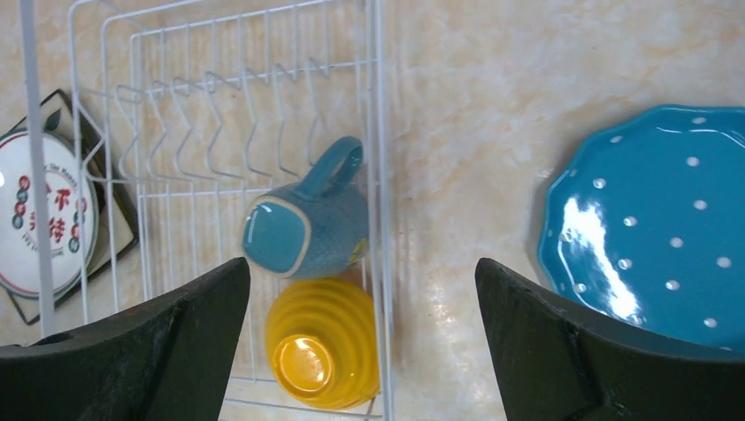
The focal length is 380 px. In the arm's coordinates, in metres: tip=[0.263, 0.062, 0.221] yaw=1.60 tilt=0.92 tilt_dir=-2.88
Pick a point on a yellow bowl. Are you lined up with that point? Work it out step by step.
Yellow bowl: at (319, 337)
Spot straight below the gripper: (432, 239)
Offset right in the picture ≈ -0.079 m
Offset up in the picture ≈ -0.075 m
Picture right, in the arm's axes = (cos(yaw), sin(yaw)) = (cos(1.60), sin(1.60)) = (-0.029, 1.000)
Picture up, in the arm's axes = (-sin(yaw), cos(yaw)) = (-1.000, -0.029)
Move = offset right × picture right + offset up × picture up = -0.079 × (-0.029, 1.000) + (-0.075) × (-1.000, -0.029) = (0.077, -0.077) m
New position = tip + move = (0.263, 0.062) + (0.077, -0.077) = (0.340, -0.015) m
Distance to move = √(0.077² + (-0.077)²) = 0.109 m
Lined up (within 0.02 m)? 0.109 ≥ 0.02, so no
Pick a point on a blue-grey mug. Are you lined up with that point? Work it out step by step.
Blue-grey mug: at (306, 223)
Spot straight below the gripper: (432, 239)
Offset right in the picture ≈ -0.062 m
Offset up in the picture ≈ 0.016 m
Picture right, in the arm's axes = (cos(yaw), sin(yaw)) = (cos(1.60), sin(1.60)) = (-0.029, 1.000)
Picture up, in the arm's axes = (-sin(yaw), cos(yaw)) = (-1.000, -0.029)
Move = offset right × picture right + offset up × picture up = -0.062 × (-0.029, 1.000) + 0.016 × (-1.000, -0.029) = (-0.014, -0.062) m
New position = tip + move = (0.263, 0.062) + (-0.014, -0.062) = (0.249, 0.000) m
Distance to move = √((-0.014)² + (-0.062)²) = 0.064 m
Lined up (within 0.02 m)? 0.064 ≥ 0.02, so no
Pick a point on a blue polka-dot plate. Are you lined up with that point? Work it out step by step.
Blue polka-dot plate: at (642, 243)
Spot straight below the gripper: (432, 239)
Offset right in the picture ≈ 0.166 m
Offset up in the picture ≈ 0.001 m
Picture right, in the arm's axes = (cos(yaw), sin(yaw)) = (cos(1.60), sin(1.60)) = (-0.029, 1.000)
Picture up, in the arm's axes = (-sin(yaw), cos(yaw)) = (-1.000, -0.029)
Move = offset right × picture right + offset up × picture up = 0.166 × (-0.029, 1.000) + 0.001 × (-1.000, -0.029) = (-0.006, 0.166) m
New position = tip + move = (0.263, 0.062) + (-0.006, 0.166) = (0.257, 0.228) m
Distance to move = √((-0.006)² + 0.166²) = 0.166 m
Lined up (within 0.02 m)? 0.166 ≥ 0.02, so no
